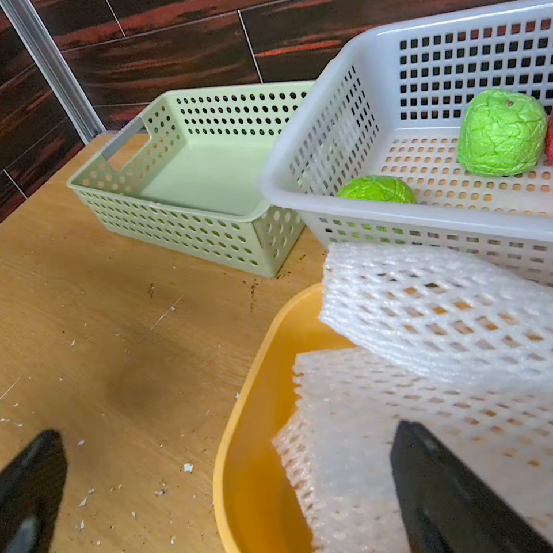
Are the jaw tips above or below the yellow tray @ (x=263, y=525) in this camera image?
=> Above.
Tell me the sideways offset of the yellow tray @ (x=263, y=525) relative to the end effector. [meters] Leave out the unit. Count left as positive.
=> -0.021
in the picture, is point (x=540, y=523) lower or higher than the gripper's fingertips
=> Lower.
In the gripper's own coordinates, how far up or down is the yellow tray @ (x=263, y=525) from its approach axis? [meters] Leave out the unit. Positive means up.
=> -0.135
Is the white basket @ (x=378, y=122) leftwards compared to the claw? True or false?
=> False.
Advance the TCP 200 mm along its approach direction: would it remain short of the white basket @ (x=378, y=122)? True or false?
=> True.
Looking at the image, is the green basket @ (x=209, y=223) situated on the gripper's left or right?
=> left
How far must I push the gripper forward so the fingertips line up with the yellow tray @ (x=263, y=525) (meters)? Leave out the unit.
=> 0.054
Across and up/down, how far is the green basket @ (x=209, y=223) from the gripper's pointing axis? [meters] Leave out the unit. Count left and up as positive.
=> [0.014, -0.068]
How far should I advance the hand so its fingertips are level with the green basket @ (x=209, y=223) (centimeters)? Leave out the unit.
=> 25.4
